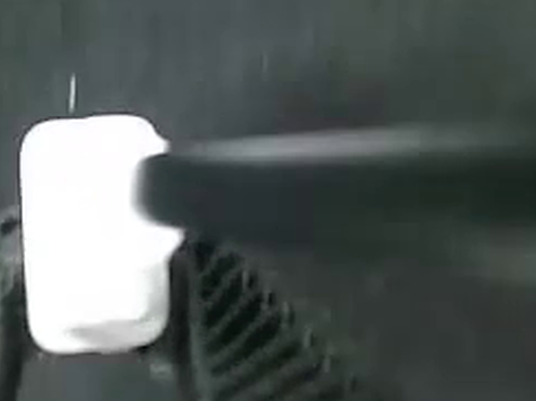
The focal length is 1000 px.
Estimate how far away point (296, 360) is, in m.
0.10
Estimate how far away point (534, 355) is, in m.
0.15
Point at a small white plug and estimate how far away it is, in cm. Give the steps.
Location: (93, 217)
Opposite edges: (97, 117), (106, 353)
Size in the image = √((106 - 97)² + (353 - 117)²) = 236 px
Actual size ≈ 2.8 cm
Depth = focal length · actual size / size in the image = 1000 · 2.8 / 236 = 11.9 cm
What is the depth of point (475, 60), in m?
0.15
